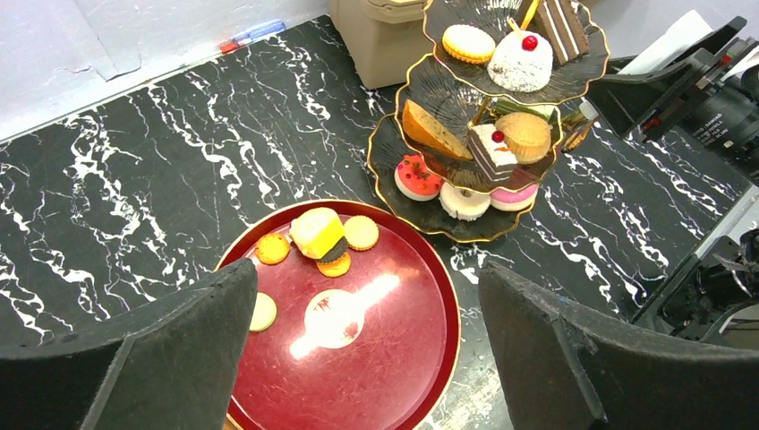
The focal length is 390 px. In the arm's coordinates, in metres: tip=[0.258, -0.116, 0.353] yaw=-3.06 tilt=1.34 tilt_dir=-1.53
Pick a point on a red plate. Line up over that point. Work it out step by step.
Red plate: at (349, 365)
Spot straight below the gripper: (327, 362)
Gap right in the image ≈ 0.025 m
Gap up in the image ≈ -0.002 m
Image right, in the arm's axes = (cos(yaw), sin(yaw)) = (cos(-3.06), sin(-3.06)) = (-0.997, -0.082)
Image up, in the arm's axes = (-sin(yaw), cos(yaw)) = (0.082, -0.997)
Move = gap right × image right + gap up × image up = 0.025 × (-0.997, -0.082) + (-0.002) × (0.082, -0.997) = (-0.025, 0.000) m
Target = tip + move = (0.258, -0.116) + (-0.025, 0.000) = (0.233, -0.116) m
Length of the move = √((-0.025)² + 0.000²) = 0.025 m
Lined up to begin with (within 0.02 m)? 0.025 ≥ 0.02, so no
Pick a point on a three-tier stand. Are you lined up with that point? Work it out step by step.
Three-tier stand: at (454, 102)
Spot straight below the gripper: (327, 362)
Gap right in the image ≈ 0.129 m
Gap up in the image ≈ 0.277 m
Image right, in the arm's axes = (cos(yaw), sin(yaw)) = (cos(-3.06), sin(-3.06)) = (-0.997, -0.082)
Image up, in the arm's axes = (-sin(yaw), cos(yaw)) = (0.082, -0.997)
Move = gap right × image right + gap up × image up = 0.129 × (-0.997, -0.082) + 0.277 × (0.082, -0.997) = (-0.106, -0.287) m
Target = tip + move = (0.258, -0.116) + (-0.106, -0.287) = (0.152, -0.403) m
Length of the move = √((-0.106)² + (-0.287)²) = 0.306 m
Lined up (within 0.02 m)? 0.306 ≥ 0.02, so no
